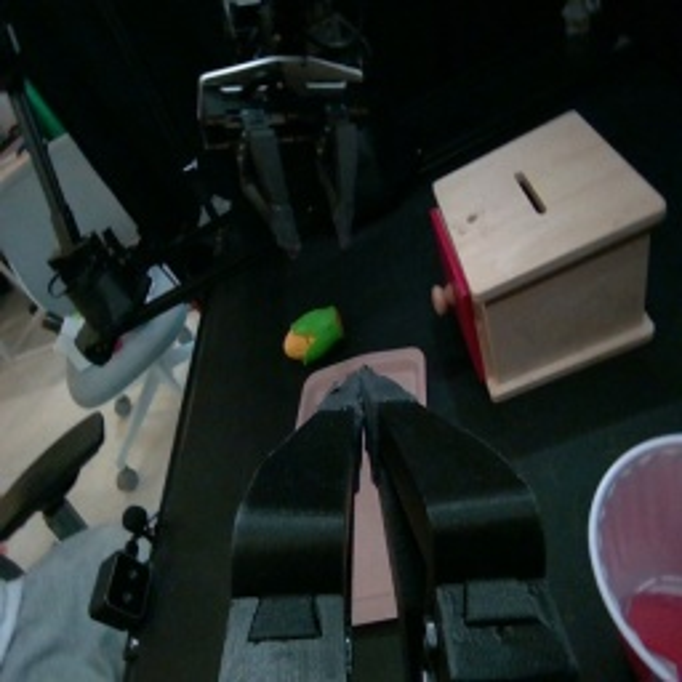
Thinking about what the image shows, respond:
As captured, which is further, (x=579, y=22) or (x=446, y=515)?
(x=579, y=22)

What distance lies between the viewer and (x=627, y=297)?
35.1 cm

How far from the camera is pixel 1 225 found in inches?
38.83

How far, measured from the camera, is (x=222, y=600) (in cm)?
40.3

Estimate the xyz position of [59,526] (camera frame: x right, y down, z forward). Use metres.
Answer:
(-0.479, 0.237, 0.699)

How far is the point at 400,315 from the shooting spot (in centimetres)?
52.3

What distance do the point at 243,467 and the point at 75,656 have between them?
23.4 centimetres

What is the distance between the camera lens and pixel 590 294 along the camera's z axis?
345 millimetres

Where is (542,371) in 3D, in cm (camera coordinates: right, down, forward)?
(18.3, 2.3, 38.3)

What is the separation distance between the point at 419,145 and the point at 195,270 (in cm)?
42.0

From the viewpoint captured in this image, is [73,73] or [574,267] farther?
[73,73]

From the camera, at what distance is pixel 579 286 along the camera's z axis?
339 mm

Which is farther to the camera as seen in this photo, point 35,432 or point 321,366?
point 35,432

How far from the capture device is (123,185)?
65.3cm

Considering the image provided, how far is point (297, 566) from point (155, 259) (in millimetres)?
720

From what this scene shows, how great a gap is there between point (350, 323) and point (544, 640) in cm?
48.9

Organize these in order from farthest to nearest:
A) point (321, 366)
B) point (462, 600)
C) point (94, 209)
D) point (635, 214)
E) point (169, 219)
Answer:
point (94, 209), point (169, 219), point (321, 366), point (635, 214), point (462, 600)

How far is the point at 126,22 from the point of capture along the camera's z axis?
564mm

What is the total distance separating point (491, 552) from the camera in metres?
0.071

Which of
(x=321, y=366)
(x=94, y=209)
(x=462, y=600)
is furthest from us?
(x=94, y=209)

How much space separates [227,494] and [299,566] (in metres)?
0.435

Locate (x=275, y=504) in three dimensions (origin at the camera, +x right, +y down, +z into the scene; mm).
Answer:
(-12, 22, 75)

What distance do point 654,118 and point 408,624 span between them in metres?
0.651
